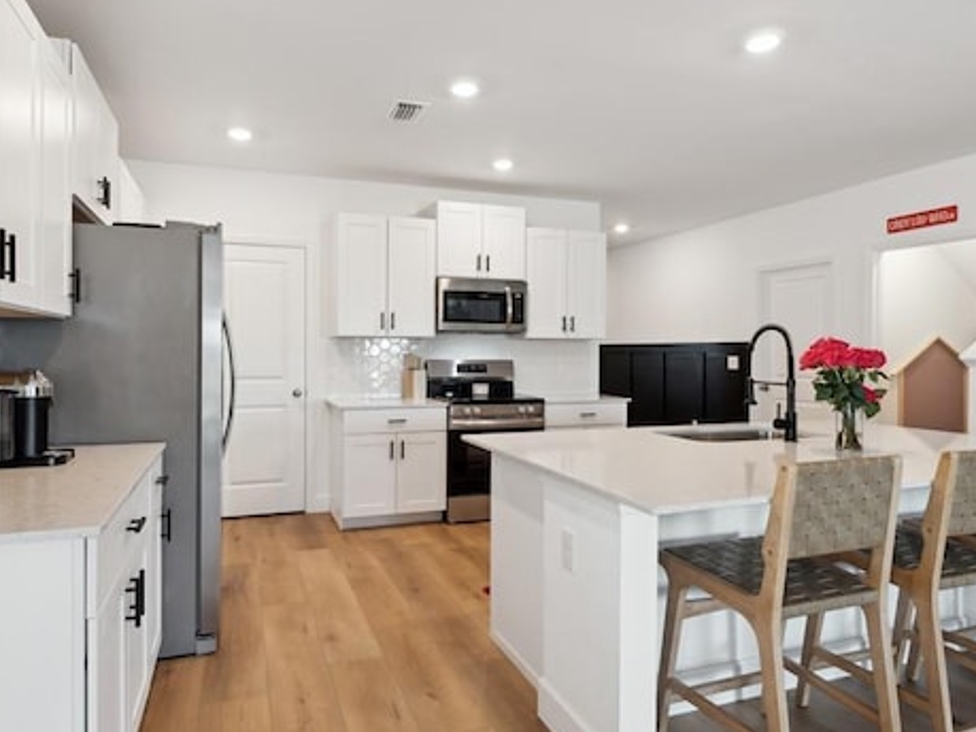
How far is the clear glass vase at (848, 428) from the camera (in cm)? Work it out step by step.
Edge pixels: (850, 406), (849, 450)
Real size ~ 16.1 cm
Size in pixels = sqrt((850 - 849)**2 + (450 - 406)**2) = 44 px
Focal length ~ 650 px
Distance from the camera = focal length * real size / size in pixels = 650 * 16.1 / 44 = 237.8 cm
